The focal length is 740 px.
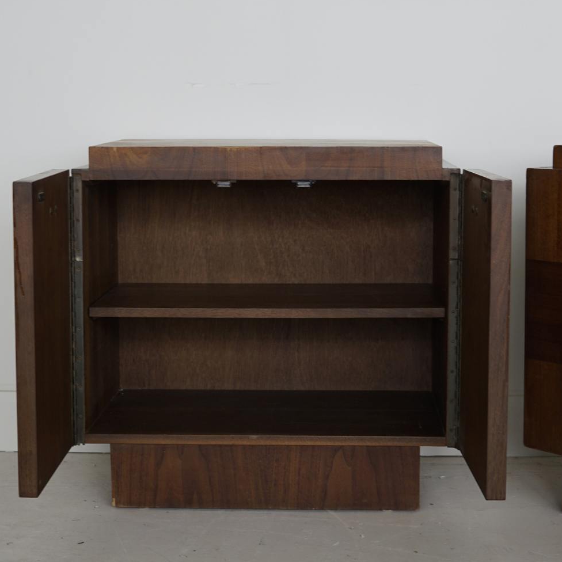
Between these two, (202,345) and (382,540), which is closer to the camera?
(382,540)

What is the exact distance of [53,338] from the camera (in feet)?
5.46

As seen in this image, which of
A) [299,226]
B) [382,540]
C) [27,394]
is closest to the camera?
[27,394]

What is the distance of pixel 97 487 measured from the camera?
2202mm

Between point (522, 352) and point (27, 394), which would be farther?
point (522, 352)

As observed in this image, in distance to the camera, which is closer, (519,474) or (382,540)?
(382,540)

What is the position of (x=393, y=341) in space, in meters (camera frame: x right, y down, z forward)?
(0.35, 0.19, 2.29)

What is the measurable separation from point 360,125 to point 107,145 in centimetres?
85

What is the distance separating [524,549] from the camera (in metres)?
1.82

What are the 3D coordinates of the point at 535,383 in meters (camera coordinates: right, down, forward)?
(0.66, 0.27, 1.94)

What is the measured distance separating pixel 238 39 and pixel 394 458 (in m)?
1.34

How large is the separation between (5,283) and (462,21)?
5.49ft

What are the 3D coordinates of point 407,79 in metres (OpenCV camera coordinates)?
(0.39, -0.63, 2.32)

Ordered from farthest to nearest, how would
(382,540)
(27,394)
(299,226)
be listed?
(299,226)
(382,540)
(27,394)

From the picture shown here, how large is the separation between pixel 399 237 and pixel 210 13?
0.90 m

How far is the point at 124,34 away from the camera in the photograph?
231cm

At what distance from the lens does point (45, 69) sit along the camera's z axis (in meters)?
2.33

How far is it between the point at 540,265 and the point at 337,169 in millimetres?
581

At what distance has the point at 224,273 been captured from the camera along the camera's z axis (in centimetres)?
227

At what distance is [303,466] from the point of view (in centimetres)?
202

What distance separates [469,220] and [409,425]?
58 centimetres

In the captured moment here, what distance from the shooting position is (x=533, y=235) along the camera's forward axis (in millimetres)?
1887

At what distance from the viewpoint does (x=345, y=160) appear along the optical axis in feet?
5.85
